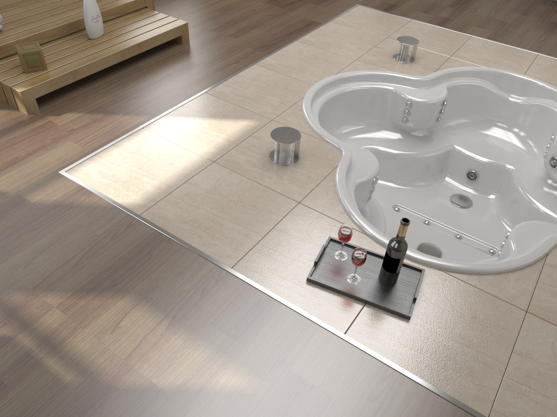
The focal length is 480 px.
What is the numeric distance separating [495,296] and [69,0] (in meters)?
3.21

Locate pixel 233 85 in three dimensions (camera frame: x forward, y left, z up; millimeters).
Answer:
(2966, 279, 758)

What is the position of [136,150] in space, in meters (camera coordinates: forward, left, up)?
(2.41, 0.71, 0.29)

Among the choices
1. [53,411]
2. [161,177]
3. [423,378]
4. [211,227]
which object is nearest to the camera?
[53,411]

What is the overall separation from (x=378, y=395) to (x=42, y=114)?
223 cm

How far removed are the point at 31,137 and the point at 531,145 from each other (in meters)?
3.07

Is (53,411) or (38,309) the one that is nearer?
(53,411)

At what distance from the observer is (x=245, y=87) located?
2953 mm

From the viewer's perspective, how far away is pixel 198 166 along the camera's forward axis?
2.34 metres

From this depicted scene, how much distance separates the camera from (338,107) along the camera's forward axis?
3.15 meters

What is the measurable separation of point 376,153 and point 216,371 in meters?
2.12

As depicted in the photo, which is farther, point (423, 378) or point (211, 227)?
point (211, 227)

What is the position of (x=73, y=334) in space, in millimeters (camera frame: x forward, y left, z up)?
(1615, 688, -424)

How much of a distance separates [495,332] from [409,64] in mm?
2149

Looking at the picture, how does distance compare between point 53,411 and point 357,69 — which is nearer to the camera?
point 53,411

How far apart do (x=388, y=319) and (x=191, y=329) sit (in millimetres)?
692

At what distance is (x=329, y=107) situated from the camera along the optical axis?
308 centimetres

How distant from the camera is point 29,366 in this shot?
4.99ft

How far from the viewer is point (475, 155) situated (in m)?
3.23

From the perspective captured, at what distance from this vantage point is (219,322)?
168 cm

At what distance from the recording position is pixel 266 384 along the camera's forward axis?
152 cm

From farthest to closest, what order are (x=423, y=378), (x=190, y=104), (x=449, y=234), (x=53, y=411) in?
(x=449, y=234)
(x=190, y=104)
(x=423, y=378)
(x=53, y=411)

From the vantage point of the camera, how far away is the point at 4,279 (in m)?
1.77
